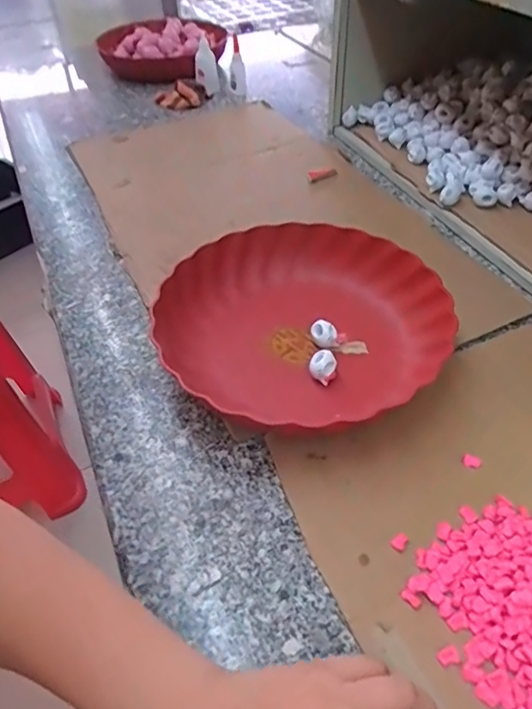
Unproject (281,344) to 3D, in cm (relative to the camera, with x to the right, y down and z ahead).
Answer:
(1.4, -0.9, 47.4)

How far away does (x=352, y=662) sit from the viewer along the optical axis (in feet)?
0.879

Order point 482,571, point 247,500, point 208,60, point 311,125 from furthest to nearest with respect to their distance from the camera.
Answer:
point 208,60, point 311,125, point 247,500, point 482,571

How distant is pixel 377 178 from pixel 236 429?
44.0 cm

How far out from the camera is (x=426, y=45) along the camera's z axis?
29.24 inches

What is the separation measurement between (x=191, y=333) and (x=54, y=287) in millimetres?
194

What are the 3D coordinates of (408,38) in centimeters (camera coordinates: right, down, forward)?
(19.5, -43.4, 72.3)

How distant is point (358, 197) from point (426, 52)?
274 mm

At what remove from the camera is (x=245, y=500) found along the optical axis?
37.7cm

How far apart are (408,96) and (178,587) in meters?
0.715

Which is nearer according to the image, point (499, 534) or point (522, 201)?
point (499, 534)

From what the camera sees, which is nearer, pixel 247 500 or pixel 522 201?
pixel 247 500

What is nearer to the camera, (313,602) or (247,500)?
(313,602)

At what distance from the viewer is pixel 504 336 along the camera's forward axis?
474 mm

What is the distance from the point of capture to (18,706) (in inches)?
17.83

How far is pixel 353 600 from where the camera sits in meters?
0.324

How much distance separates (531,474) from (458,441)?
53 mm

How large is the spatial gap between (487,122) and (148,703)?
0.686m

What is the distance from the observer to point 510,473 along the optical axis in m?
0.377

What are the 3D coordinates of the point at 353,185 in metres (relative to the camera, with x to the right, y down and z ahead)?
(0.113, -0.218, 0.682)

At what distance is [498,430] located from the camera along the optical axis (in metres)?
0.402

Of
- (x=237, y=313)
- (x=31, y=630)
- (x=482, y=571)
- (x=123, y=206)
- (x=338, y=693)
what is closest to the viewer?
(x=338, y=693)

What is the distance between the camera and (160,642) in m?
0.273
